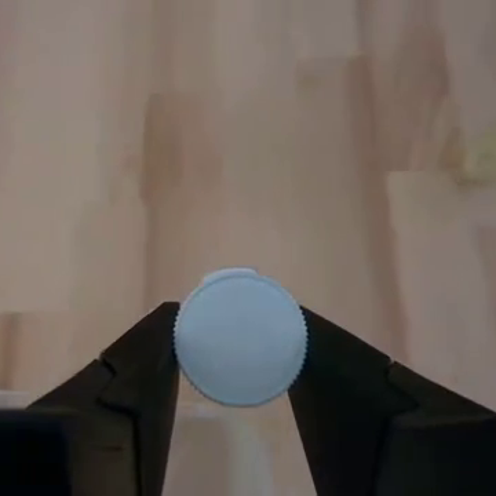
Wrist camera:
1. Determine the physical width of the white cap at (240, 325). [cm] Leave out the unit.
2.5
